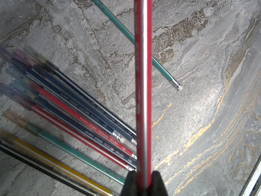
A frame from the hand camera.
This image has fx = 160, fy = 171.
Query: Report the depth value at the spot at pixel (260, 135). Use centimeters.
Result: 22.5
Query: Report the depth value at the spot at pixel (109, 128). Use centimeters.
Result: 21.9
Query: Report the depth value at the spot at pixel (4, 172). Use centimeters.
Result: 22.0
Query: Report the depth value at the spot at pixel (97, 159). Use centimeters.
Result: 22.2
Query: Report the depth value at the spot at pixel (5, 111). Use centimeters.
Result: 22.0
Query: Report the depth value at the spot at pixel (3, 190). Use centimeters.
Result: 22.0
